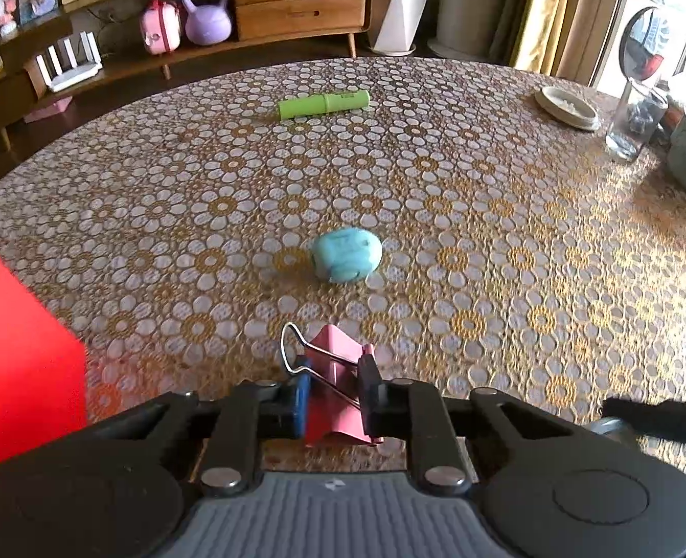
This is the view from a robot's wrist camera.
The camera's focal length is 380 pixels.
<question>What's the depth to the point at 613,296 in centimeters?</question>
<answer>21.4 cm.</answer>
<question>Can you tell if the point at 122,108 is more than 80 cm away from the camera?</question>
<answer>No.</answer>
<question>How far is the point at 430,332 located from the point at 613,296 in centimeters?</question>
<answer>14.1 cm.</answer>
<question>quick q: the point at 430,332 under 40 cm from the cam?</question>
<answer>Yes.</answer>
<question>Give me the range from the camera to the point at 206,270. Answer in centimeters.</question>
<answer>21.6 cm.</answer>
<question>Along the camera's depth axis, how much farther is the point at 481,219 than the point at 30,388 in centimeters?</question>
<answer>13.1 cm.</answer>
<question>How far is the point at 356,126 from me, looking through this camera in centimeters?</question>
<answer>30.4 cm.</answer>
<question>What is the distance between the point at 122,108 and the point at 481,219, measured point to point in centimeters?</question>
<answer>36.5 cm.</answer>
